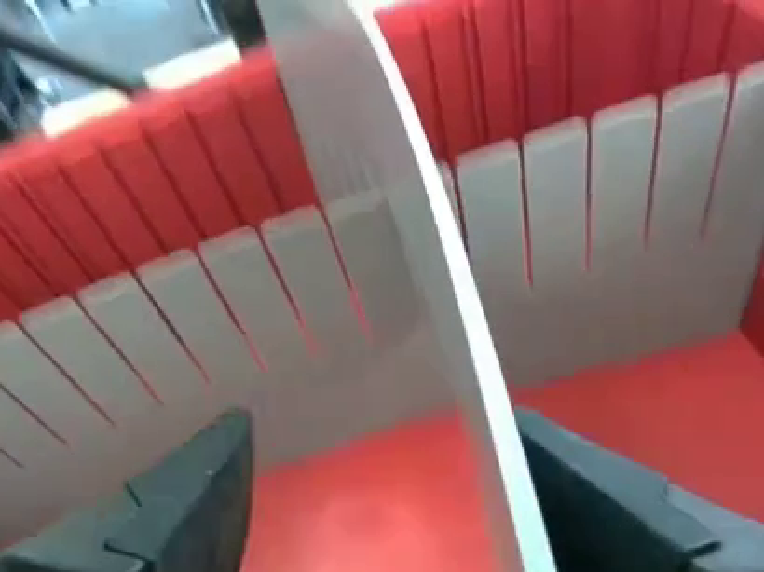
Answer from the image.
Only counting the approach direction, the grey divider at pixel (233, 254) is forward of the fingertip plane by 13 centimeters.
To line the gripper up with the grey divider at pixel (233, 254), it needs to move 5 centimeters to the left.
